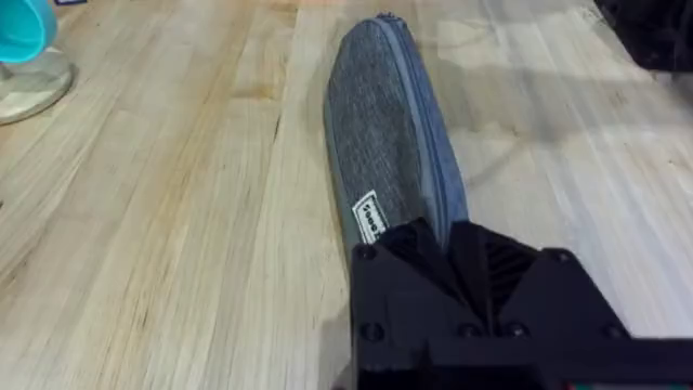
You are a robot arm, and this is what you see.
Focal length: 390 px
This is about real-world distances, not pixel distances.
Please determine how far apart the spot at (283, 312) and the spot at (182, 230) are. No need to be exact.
4 in
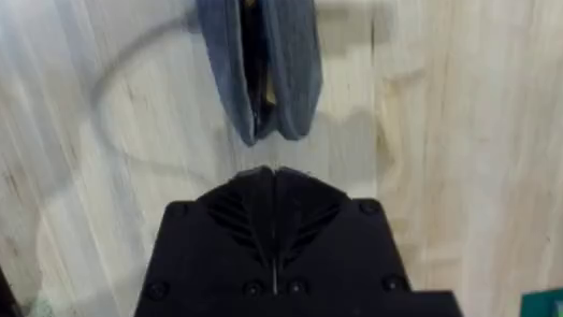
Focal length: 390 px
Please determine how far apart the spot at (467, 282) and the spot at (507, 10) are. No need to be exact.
11 in
